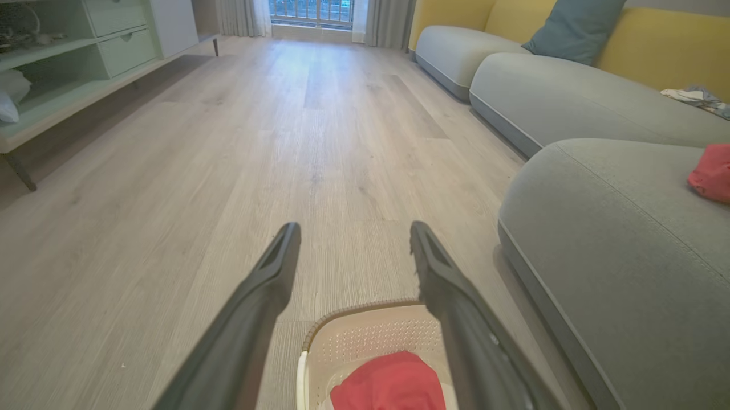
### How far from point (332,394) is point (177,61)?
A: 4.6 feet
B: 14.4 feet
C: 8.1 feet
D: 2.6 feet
C

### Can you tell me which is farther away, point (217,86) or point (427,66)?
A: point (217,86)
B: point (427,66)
B

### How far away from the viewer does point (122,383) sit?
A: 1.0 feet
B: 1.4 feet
B

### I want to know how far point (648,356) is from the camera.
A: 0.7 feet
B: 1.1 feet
B

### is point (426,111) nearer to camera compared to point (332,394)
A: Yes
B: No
B

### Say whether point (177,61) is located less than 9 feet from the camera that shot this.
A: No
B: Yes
B

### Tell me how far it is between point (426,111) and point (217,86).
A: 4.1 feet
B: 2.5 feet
A

